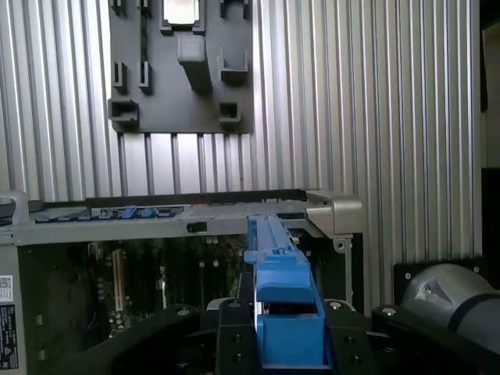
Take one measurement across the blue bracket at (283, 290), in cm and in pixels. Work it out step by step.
Physical size ≈ 2.2 cm
Edges: (256, 295), (315, 286)
Size in the image = √((315 - 256)² + (295 - 286)²) = 60 px
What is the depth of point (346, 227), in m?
0.32
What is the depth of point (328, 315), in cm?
11.3
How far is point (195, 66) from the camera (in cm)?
34.0
